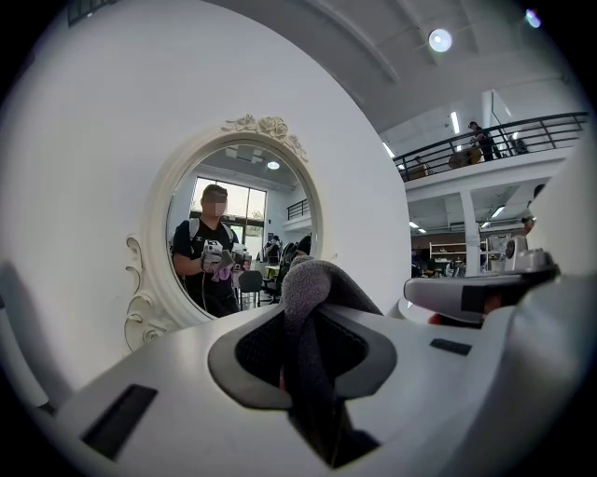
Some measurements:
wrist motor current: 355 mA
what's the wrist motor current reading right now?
355 mA
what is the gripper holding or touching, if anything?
it's touching a dark grey piece of fabric.
What's the depth to the grey cloth located at (306, 297), in m?
About 0.092 metres.
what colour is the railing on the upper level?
the railing is black.
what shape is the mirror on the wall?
rounded, like an oval
Taking 0.045 metres as the threshold, is the surface at (304, 306) beyond it from the camera?
Yes.
Is the surface at (387, 117) at less than 2 metres from the camera?
No.
